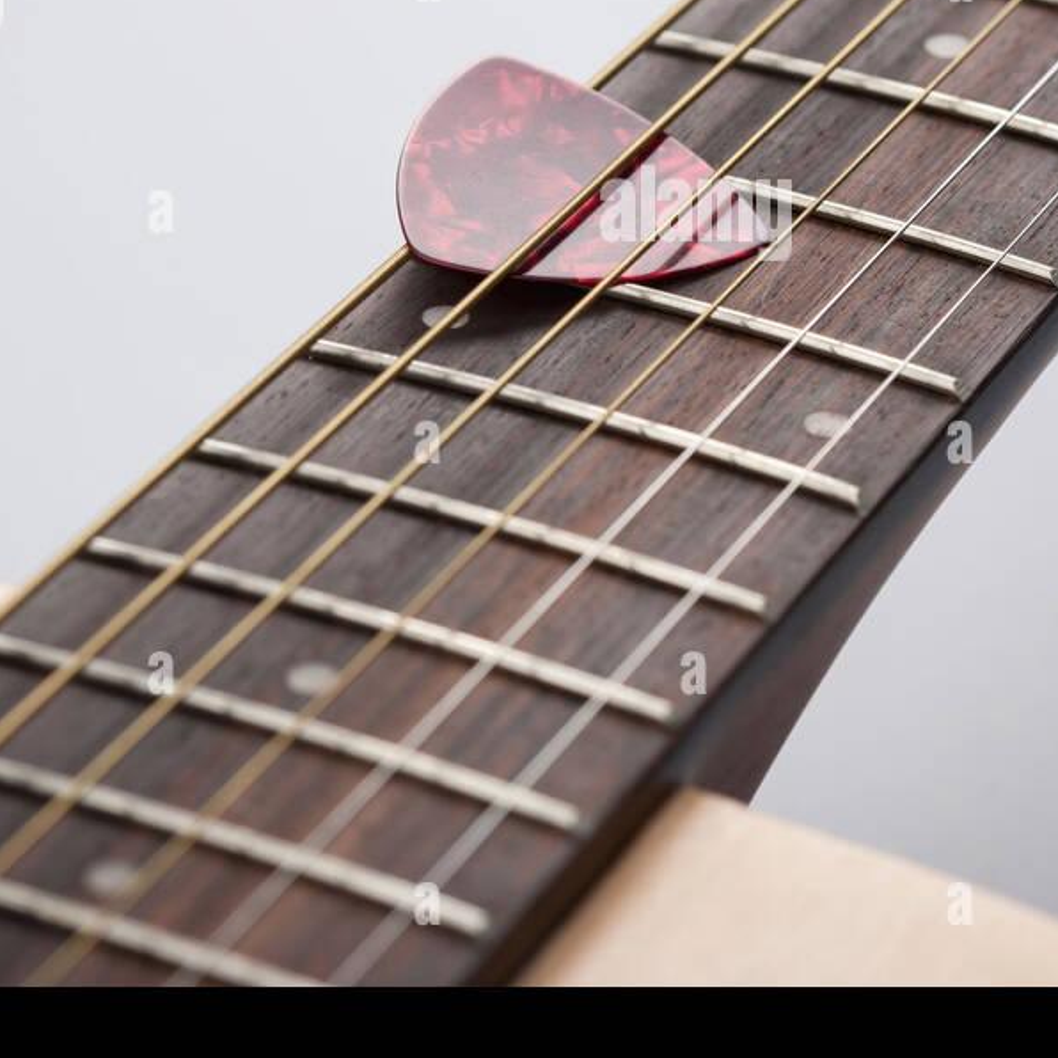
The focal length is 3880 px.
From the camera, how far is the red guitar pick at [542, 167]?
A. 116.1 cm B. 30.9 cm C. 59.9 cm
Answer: B
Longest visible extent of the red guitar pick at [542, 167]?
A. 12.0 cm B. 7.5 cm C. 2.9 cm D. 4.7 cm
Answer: C
